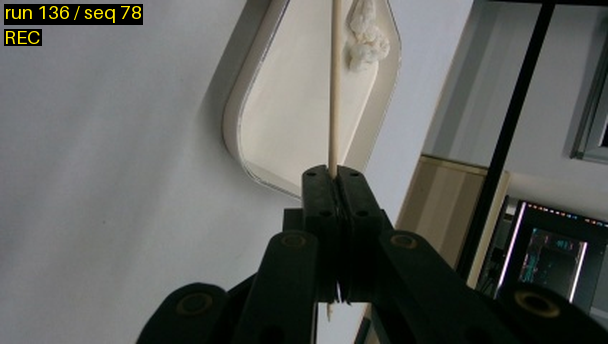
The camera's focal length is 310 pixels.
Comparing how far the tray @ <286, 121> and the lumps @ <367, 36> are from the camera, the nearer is the tray.
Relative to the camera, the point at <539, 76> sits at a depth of 1.41 m.
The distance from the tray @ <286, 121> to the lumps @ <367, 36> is 0.09 m.
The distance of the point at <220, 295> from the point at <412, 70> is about 0.35 m.
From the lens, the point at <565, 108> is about 1.35 m away.
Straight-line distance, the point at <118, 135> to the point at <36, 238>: 0.04 m.
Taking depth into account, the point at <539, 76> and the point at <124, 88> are 1.77 m apart.
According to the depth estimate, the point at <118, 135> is 0.11 m from the camera.
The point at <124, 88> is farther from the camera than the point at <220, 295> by 0.05 m.
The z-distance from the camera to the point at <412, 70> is 0.35 m.
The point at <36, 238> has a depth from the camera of 0.10 m.
